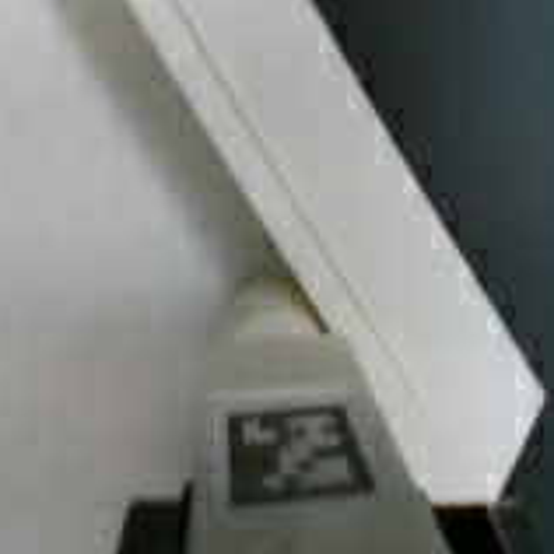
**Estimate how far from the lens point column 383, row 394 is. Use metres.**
approximately 0.124 metres

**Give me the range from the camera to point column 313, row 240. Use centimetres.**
approximately 12.0 centimetres

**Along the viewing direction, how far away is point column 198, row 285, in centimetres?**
approximately 14.4 centimetres

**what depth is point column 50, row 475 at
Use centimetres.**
approximately 14.6 centimetres

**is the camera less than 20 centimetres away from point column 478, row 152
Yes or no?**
yes

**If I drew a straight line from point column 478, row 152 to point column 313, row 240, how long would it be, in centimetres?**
approximately 5.8 centimetres

